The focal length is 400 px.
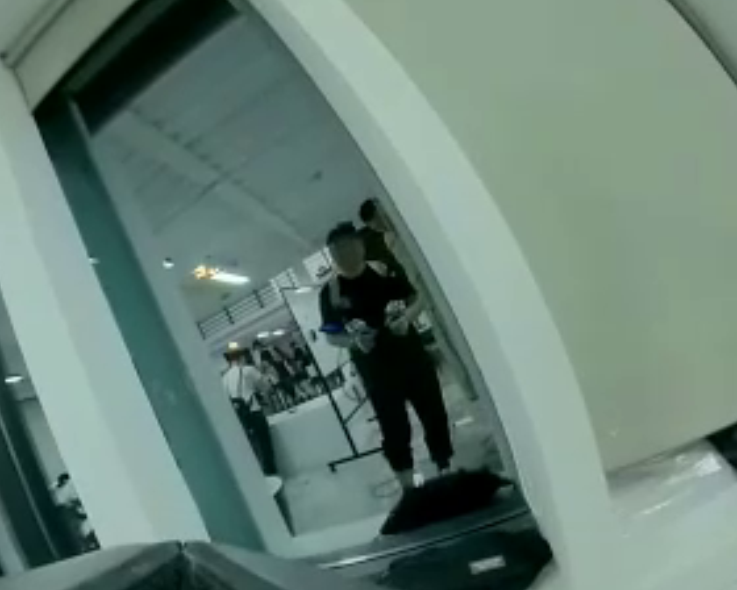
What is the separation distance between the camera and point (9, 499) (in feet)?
3.026

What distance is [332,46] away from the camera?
65.7 cm

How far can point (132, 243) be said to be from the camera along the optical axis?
1155 millimetres

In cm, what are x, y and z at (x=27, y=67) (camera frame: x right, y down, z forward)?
(-101.3, -82.5, 92.7)

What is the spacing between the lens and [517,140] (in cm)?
74.7

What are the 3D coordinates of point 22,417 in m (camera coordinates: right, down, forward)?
(-1.307, 0.460, 1.098)

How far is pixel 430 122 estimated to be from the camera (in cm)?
63.8

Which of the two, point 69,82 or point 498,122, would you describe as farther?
point 69,82

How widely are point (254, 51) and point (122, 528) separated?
7.906 ft

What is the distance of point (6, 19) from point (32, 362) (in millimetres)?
1153

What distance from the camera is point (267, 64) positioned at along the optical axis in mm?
2254

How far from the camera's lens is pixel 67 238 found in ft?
2.775

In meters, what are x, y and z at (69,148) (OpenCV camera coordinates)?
(-1.024, -0.591, 1.163)

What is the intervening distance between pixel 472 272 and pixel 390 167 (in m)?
0.258

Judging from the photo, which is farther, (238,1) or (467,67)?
(238,1)

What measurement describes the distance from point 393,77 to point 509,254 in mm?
320

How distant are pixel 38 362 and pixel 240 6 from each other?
126.0cm

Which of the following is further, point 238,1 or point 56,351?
point 238,1

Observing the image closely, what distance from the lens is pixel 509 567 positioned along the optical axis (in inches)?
26.68

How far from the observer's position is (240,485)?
1102mm

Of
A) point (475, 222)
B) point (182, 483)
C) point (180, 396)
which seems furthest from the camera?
point (180, 396)

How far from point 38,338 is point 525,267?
3.254 feet

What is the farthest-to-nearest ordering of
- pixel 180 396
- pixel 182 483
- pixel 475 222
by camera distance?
pixel 180 396 → pixel 182 483 → pixel 475 222
